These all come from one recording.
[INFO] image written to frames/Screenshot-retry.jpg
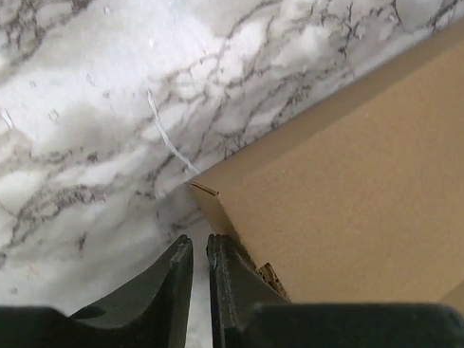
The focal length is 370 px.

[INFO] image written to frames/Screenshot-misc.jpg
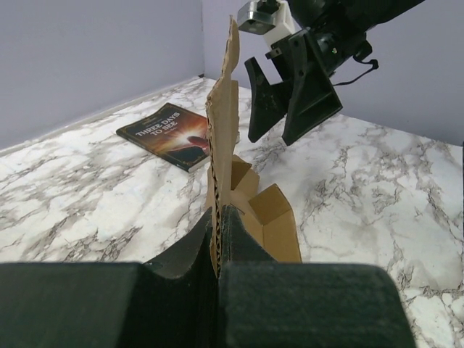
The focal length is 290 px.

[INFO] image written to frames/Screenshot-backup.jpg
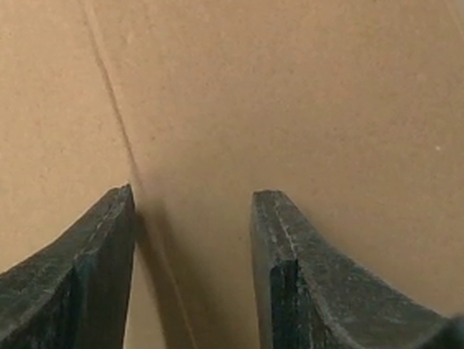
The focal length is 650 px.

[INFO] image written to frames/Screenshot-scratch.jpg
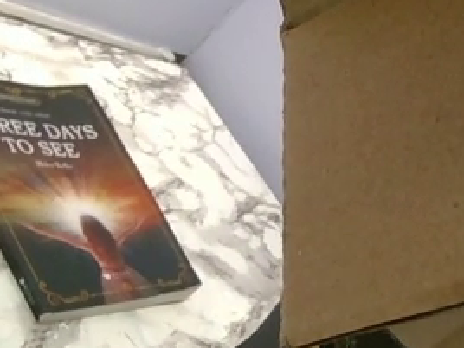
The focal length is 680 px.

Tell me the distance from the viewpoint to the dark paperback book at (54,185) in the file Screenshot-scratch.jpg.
522 millimeters.

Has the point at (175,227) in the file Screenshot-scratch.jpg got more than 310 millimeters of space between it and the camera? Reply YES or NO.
YES.

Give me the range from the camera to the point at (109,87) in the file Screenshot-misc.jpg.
673 millimeters.

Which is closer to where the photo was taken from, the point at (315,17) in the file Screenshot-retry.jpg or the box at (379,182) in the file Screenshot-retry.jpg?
The box at (379,182) in the file Screenshot-retry.jpg.

